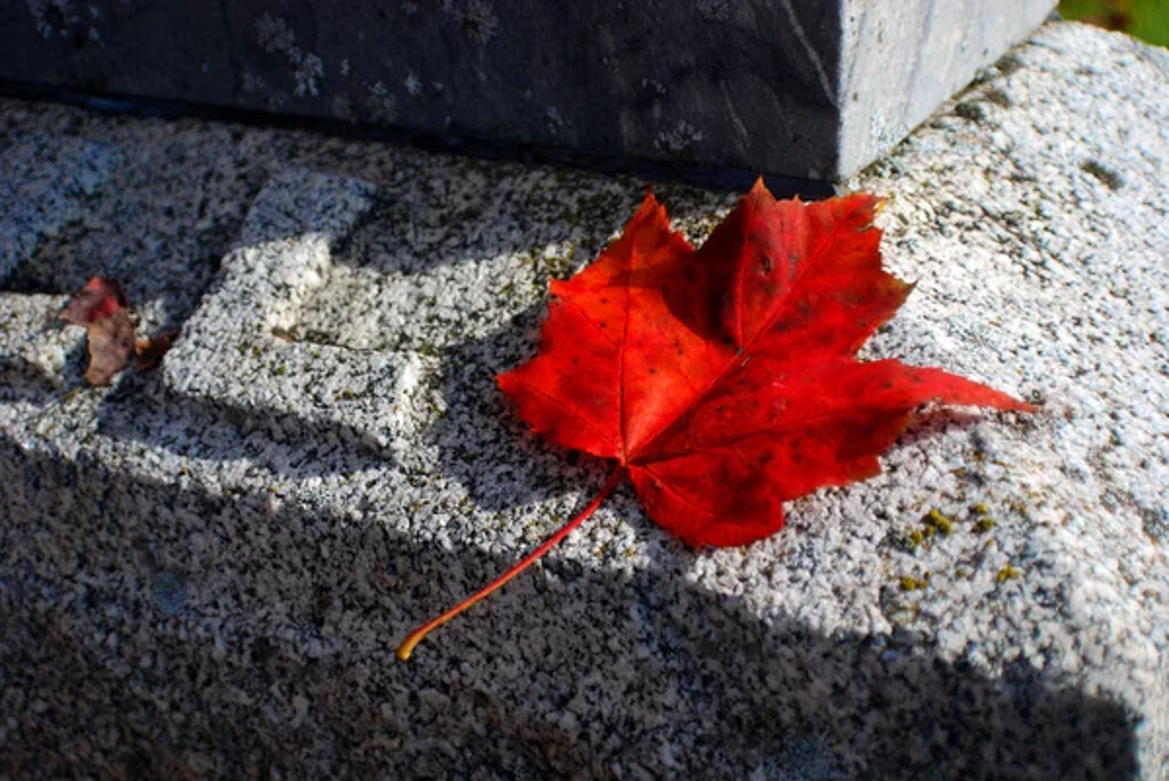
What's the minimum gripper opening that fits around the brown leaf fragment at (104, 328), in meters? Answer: 0.015 m
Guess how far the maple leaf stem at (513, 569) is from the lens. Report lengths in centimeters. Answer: 29.0 cm
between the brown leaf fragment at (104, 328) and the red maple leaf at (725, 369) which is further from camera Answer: The brown leaf fragment
